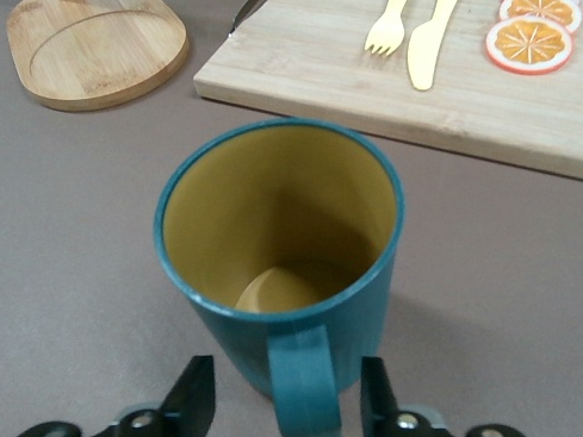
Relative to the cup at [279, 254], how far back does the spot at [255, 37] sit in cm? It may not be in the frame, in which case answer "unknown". 12.0
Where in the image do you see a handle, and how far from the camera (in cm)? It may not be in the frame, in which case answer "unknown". [309, 397], 12.6 centimeters
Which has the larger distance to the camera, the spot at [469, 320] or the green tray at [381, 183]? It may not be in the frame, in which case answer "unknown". unknown
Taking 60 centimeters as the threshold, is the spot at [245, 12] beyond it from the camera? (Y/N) N
